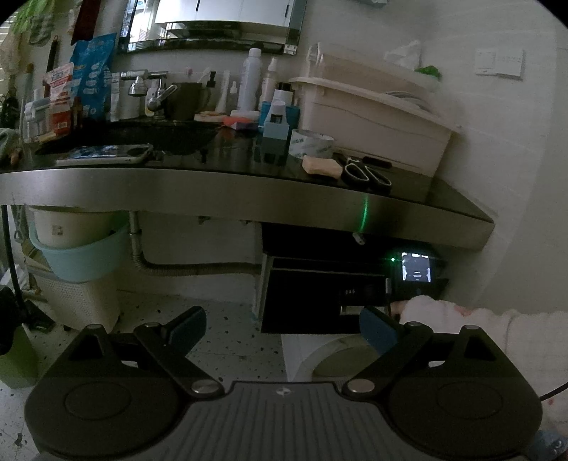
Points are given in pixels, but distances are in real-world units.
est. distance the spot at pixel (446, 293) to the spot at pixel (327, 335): 13in
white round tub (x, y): (330, 358)
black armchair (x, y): Not in view
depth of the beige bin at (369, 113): 19in
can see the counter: Yep
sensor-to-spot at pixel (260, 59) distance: 25in
